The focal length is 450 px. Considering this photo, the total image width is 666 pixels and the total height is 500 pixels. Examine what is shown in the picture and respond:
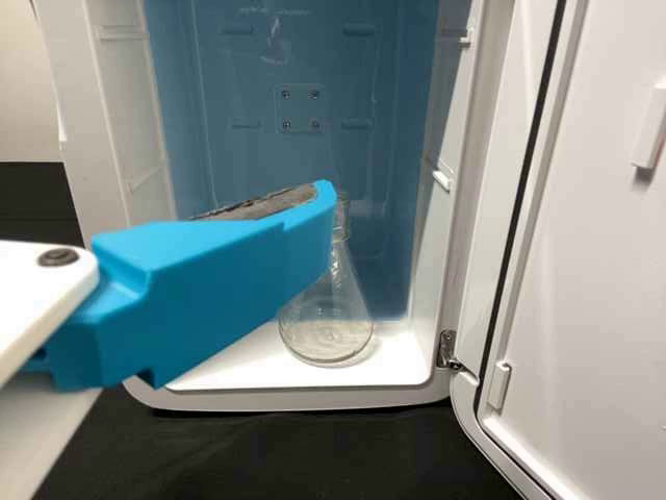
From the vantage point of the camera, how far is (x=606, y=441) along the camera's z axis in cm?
24.1

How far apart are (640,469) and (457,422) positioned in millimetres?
150

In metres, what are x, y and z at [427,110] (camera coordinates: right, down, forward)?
(0.075, -0.107, 0.347)

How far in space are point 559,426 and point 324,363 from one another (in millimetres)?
180

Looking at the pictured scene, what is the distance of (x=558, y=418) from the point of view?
10.53 inches

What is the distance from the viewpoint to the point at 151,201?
33.2 centimetres

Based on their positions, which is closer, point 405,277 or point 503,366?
point 503,366

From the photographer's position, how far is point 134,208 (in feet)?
1.003

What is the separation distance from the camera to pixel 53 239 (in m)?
0.691

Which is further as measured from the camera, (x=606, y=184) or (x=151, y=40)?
(x=151, y=40)

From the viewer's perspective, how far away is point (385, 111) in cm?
46.4

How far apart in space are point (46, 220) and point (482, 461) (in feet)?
2.446

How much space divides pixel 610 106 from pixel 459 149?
89 millimetres

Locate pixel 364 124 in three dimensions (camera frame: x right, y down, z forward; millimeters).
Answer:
(37, -131, 470)

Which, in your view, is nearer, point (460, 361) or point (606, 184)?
point (606, 184)

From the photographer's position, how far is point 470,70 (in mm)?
264

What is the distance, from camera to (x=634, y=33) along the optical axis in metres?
0.195
